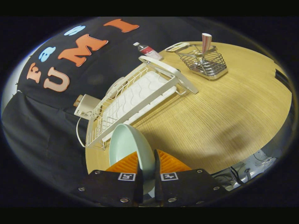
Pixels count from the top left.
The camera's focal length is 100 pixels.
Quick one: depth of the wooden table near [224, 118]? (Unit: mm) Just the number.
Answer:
164
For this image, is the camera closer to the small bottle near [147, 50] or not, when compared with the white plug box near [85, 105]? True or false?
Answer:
True
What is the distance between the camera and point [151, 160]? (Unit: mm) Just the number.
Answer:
106
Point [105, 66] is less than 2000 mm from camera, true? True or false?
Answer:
True
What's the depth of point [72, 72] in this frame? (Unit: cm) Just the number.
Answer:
59
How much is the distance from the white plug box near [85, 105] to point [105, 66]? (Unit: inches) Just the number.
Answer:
15
